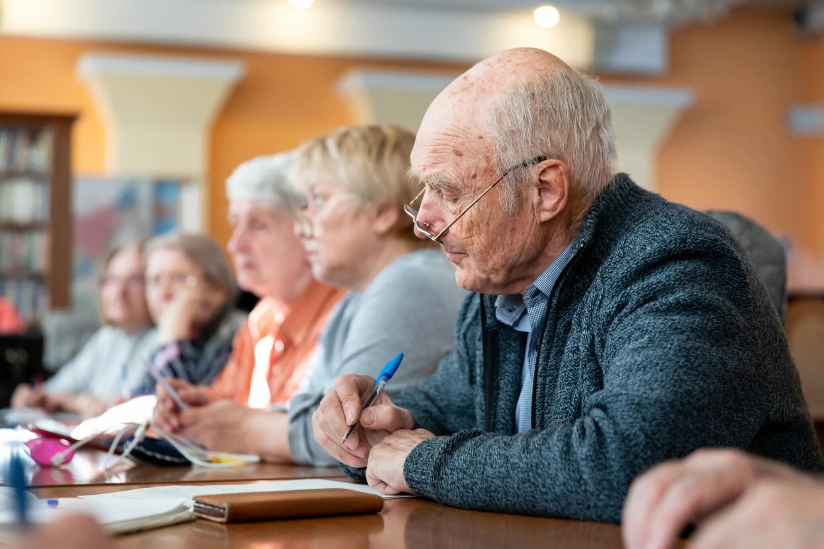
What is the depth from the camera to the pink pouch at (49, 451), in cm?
169.2
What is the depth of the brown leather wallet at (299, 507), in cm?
131.7
